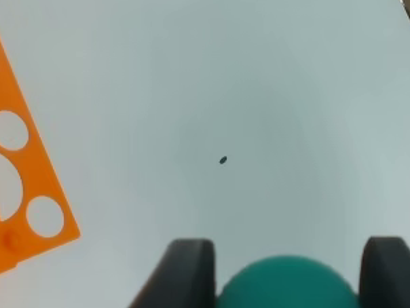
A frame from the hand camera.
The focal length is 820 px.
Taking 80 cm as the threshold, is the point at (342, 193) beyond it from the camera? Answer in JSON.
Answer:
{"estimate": false}
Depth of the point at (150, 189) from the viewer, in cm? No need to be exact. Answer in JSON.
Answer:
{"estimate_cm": 44}
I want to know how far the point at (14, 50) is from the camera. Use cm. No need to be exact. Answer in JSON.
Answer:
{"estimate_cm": 41}
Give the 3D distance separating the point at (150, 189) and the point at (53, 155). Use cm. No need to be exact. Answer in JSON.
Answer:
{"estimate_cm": 6}
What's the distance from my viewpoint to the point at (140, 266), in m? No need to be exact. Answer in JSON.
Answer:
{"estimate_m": 0.42}
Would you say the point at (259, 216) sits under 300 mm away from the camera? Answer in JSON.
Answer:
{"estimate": false}
